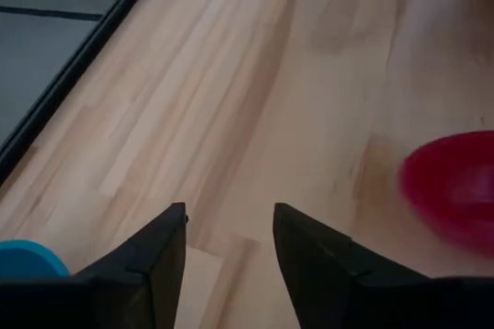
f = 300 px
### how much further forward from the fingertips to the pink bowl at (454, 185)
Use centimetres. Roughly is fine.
12 centimeters

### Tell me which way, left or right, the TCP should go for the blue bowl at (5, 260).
left

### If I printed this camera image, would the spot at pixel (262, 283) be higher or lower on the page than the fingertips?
lower

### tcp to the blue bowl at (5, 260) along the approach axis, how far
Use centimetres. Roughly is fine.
11 centimeters

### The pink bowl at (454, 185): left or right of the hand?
right

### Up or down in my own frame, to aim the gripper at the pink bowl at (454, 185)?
down

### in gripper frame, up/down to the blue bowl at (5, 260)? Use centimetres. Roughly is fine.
11 centimeters down

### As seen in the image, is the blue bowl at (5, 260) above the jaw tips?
no

